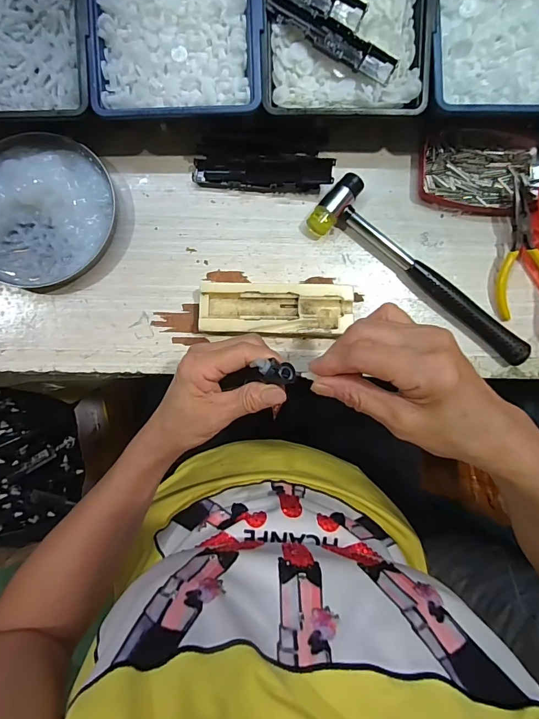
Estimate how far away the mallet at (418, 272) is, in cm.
36.6
